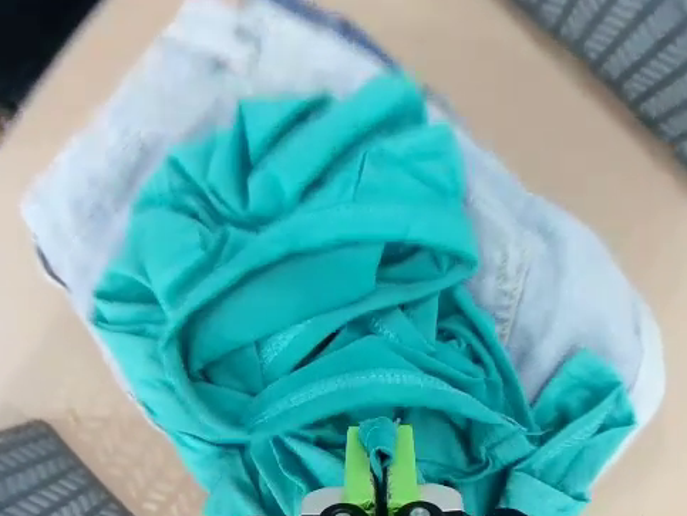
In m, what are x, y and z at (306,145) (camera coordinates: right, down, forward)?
(-0.013, -0.041, 0.184)

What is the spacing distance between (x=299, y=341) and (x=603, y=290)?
0.127m

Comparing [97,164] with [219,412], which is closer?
[219,412]

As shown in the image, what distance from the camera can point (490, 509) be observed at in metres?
0.195

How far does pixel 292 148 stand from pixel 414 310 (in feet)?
0.247

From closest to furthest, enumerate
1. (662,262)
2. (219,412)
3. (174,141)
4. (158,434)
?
(219,412) → (174,141) → (662,262) → (158,434)

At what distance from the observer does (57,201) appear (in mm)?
215

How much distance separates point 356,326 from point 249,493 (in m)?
0.085

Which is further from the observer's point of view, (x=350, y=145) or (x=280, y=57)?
(x=280, y=57)

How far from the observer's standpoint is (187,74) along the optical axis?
0.213 m

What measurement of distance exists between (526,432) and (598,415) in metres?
0.036

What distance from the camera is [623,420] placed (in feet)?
0.667

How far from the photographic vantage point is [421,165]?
18.3 centimetres

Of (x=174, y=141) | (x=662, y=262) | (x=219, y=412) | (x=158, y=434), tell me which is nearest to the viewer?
(x=219, y=412)

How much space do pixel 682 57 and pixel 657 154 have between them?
9.9 cm

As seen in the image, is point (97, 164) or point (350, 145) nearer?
point (350, 145)

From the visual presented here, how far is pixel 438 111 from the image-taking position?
20.7 centimetres

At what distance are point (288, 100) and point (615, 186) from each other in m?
0.218

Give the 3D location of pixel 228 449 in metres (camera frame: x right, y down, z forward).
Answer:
(-0.048, 0.078, 0.199)

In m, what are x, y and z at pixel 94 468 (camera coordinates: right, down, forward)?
(-0.188, 0.155, 0.336)

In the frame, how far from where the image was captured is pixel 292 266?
18.1 centimetres

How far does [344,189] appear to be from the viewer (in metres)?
0.180

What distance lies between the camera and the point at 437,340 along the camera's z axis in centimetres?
19.7
